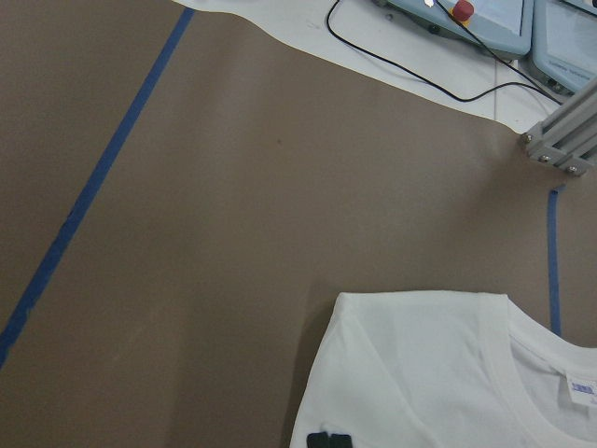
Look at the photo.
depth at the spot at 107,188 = 324 millimetres
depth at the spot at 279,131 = 387 millimetres
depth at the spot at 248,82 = 400 millimetres
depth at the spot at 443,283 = 364 millimetres
